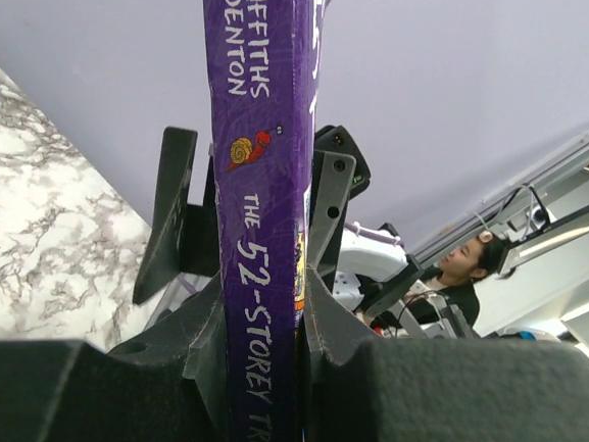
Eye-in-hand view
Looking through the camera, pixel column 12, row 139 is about 588 mm away.
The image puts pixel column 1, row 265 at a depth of 447 mm.
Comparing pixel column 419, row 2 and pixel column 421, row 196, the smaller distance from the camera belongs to pixel column 419, row 2.
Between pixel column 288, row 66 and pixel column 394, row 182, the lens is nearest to pixel column 288, row 66.
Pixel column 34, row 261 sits 488 mm from the camera.
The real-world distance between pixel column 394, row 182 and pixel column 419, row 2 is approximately 311 mm.
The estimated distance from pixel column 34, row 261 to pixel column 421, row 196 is 658 mm.
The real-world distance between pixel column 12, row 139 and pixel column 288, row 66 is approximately 668 mm.
